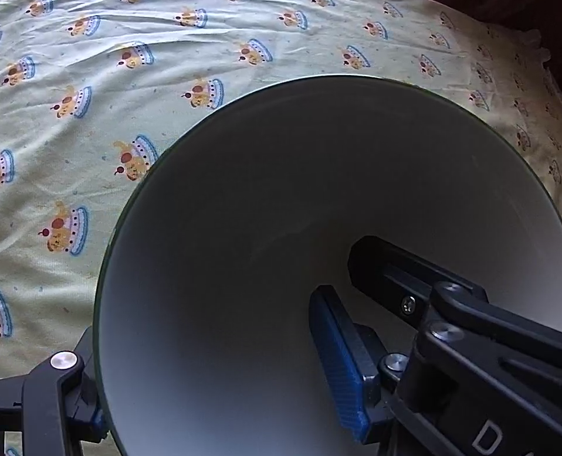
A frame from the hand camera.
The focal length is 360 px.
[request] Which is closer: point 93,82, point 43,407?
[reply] Point 43,407.
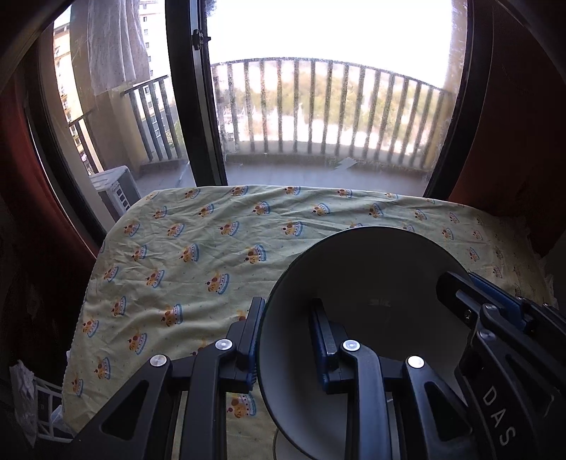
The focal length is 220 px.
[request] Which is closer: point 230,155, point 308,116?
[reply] Point 308,116.
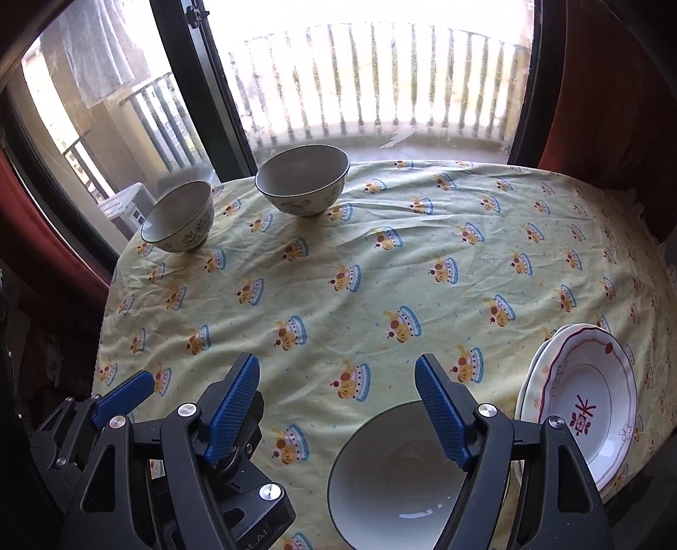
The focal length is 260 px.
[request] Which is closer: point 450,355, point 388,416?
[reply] Point 388,416.
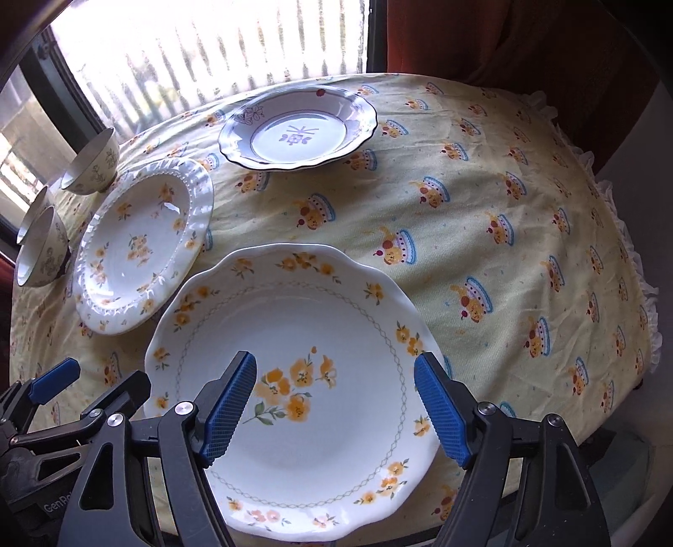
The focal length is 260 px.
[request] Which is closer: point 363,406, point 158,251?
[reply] Point 363,406.
